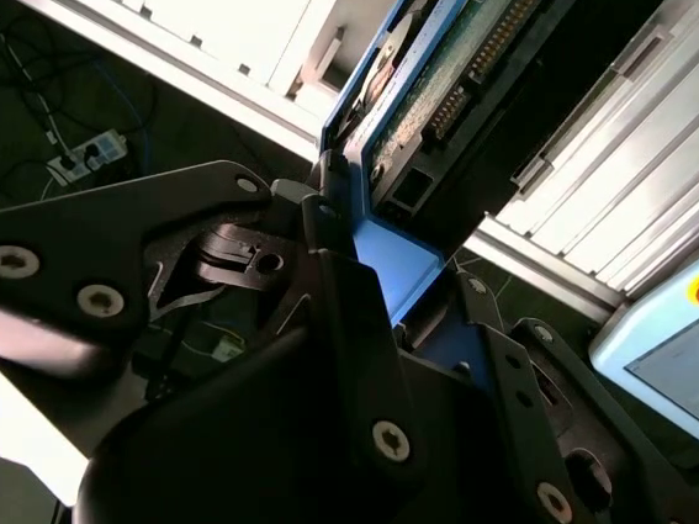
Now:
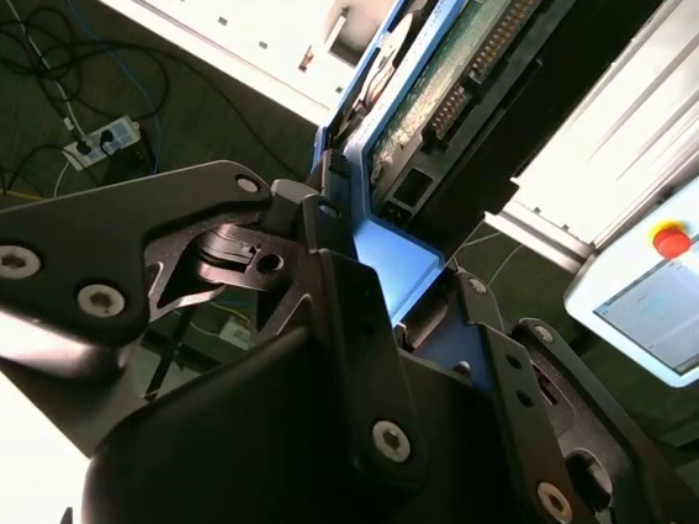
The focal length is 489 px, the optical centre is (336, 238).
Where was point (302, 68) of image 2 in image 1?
[291, 95]
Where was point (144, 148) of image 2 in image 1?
[132, 163]
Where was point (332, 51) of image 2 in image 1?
[323, 78]
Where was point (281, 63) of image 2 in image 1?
[267, 90]
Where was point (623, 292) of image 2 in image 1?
[658, 347]
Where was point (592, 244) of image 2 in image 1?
[622, 292]
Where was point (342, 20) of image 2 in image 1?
[336, 43]
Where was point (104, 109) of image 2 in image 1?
[89, 122]
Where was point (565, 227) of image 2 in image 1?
[592, 273]
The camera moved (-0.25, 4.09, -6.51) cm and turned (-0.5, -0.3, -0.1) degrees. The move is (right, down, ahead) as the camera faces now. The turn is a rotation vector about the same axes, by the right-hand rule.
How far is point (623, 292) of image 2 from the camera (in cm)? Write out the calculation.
Match in image 1: (658, 347)
Lens distortion: small
With the camera's turn undone = (658, 347) rotated by (0.5, 0.3, 0.1) degrees = (661, 343)
Disparity in y = 343 - 292 = 51 px
Pixels from centre = 343 - 238 = 105 px
Depth = (focal length × move down - pixels from centre × move ahead) / disparity = (489 × 4.09 - 105 × (-6.51)) / 51 = (2000.01 - (-683.55)) / 51 = 2683.56 / 51 = 52.6 cm
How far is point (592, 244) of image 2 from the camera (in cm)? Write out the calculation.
Match in image 1: (622, 292)
Lens distortion: small
With the camera's turn undone = (622, 292) rotated by (0.5, 0.3, 0.1) degrees = (625, 288)
Disparity in y = 288 - 244 = 44 px
Pixels from centre = 288 - 238 = 50 px
Depth = (focal length × move down - pixels from centre × move ahead) / disparity = (489 × 4.09 - 50 × (-6.51)) / 44 = (2000.01 - (-325.5)) / 44 = 2325.51 / 44 = 52.9 cm
